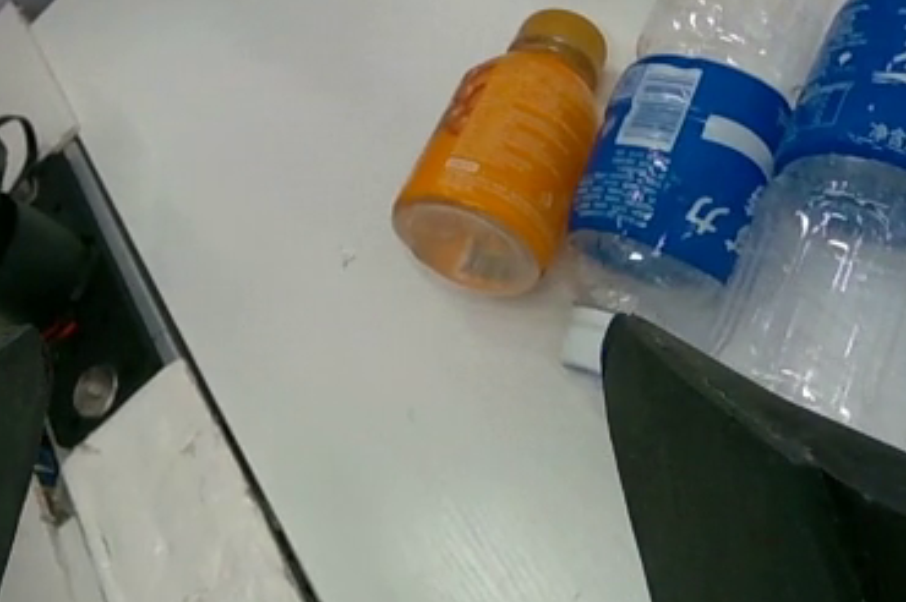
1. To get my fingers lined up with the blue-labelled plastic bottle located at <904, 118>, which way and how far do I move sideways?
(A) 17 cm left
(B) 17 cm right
B
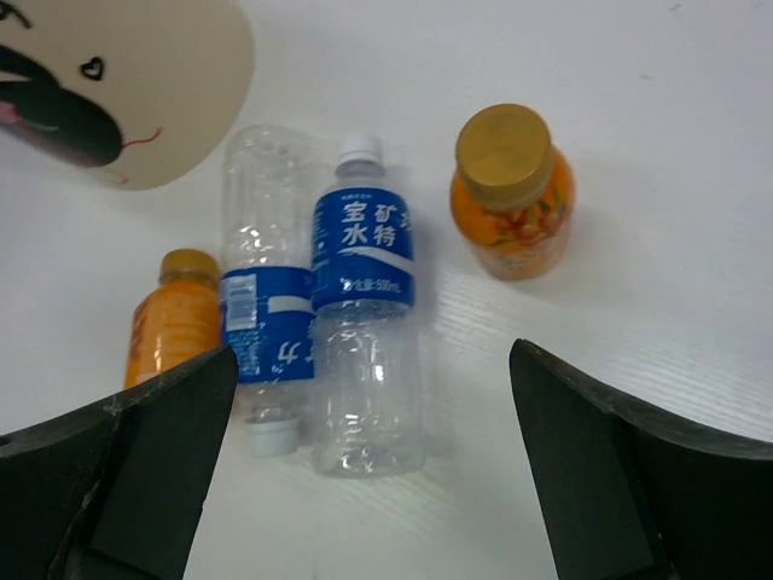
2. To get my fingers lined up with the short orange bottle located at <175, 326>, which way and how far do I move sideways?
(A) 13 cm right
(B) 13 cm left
B
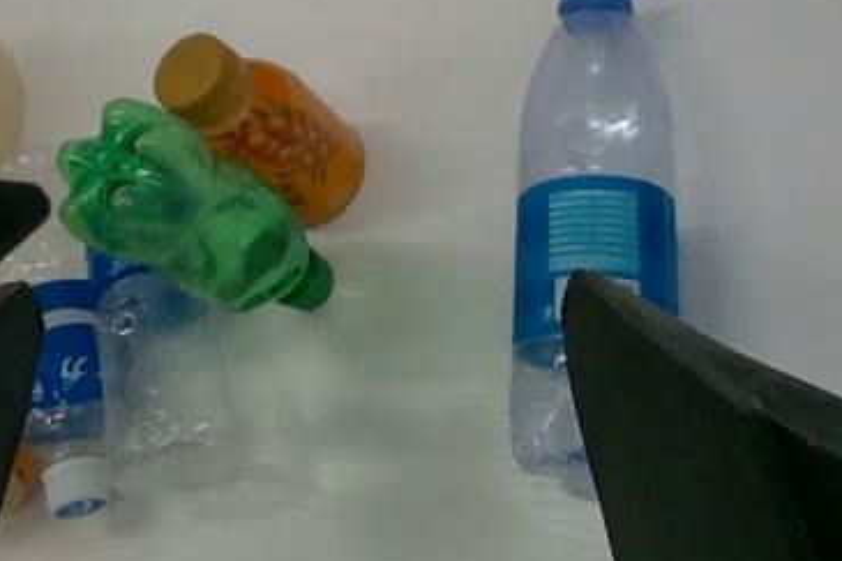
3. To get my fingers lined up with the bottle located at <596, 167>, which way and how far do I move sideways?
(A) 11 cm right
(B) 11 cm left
A
